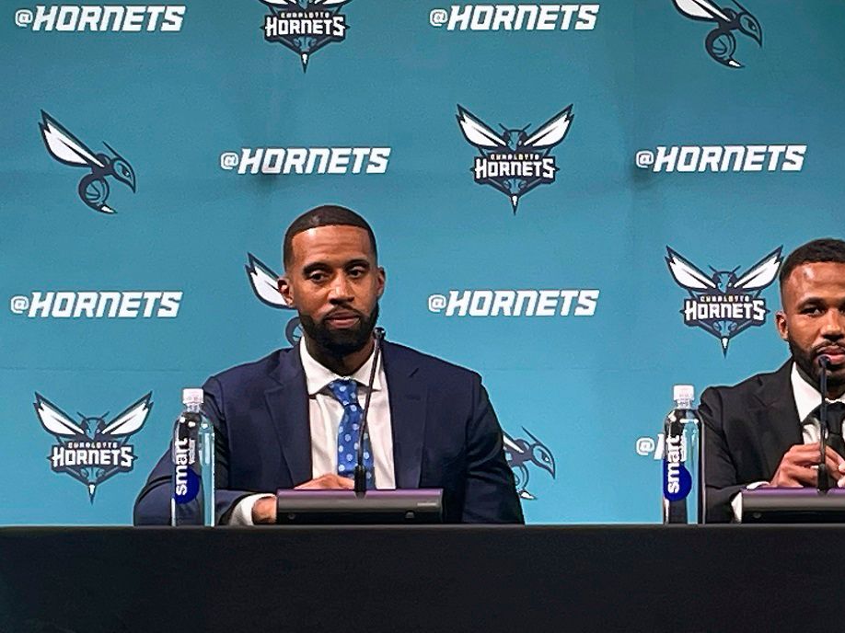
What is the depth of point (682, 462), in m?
4.56
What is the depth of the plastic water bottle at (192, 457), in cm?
435.2
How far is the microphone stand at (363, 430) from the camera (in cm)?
404.7
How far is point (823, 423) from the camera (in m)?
4.07
